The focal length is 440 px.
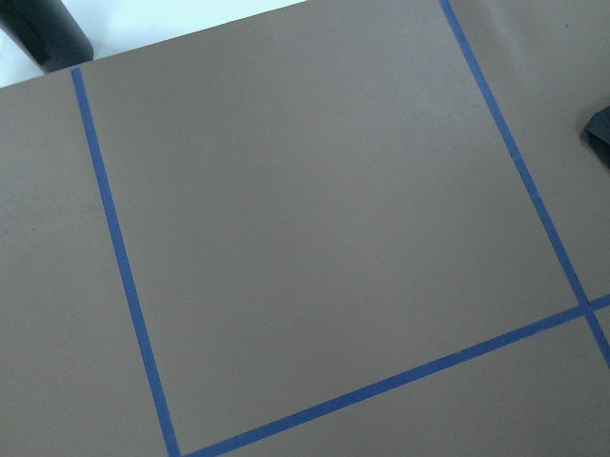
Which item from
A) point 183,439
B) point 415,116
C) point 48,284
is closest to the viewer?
point 183,439

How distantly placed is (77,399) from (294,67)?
0.39 metres

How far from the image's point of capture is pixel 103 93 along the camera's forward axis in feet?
1.50

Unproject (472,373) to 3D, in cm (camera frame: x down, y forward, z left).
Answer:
(13.1, 40.7, -15.3)

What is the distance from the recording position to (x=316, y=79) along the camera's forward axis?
468 mm

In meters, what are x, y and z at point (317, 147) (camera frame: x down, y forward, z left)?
(-0.086, 0.452, -0.013)

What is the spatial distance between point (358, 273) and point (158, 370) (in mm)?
205

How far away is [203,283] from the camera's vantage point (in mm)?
420

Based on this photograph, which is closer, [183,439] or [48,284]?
[183,439]

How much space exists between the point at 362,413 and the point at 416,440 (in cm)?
5.2

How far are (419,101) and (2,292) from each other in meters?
0.45

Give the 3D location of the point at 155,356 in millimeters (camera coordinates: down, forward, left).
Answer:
(115, 405, 137)

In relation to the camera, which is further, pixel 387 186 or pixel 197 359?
pixel 387 186

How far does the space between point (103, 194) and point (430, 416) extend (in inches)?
14.71

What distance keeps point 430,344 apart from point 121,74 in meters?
0.41

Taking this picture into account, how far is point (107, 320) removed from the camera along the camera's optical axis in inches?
16.17

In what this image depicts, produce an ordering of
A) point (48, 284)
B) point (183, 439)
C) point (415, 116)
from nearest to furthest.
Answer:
1. point (183, 439)
2. point (48, 284)
3. point (415, 116)

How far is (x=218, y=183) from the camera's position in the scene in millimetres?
442

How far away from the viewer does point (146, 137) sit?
450 mm

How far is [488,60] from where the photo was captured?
47.7 centimetres

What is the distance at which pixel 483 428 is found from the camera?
0.40 m

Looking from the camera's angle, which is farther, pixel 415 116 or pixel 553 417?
pixel 415 116

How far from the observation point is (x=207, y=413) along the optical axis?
0.40m
